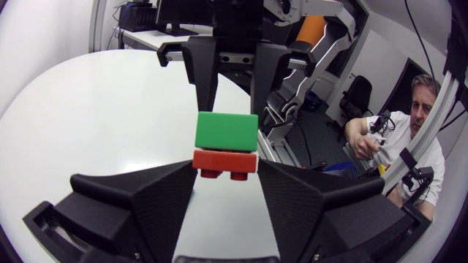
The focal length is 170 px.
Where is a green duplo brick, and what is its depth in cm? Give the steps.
Location: (227, 131)
Edge pixels: (196, 129), (256, 133)
Size in pixels = √((256 − 196)² + (133 − 129)²) = 60 px
Actual size ≈ 3.0 cm
Distance from the camera = focal length × actual size ÷ size in pixels = 170 × 3.0 ÷ 60 = 8.5 cm
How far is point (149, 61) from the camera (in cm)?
64.0
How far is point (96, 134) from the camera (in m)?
0.29
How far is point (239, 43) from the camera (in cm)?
14.4
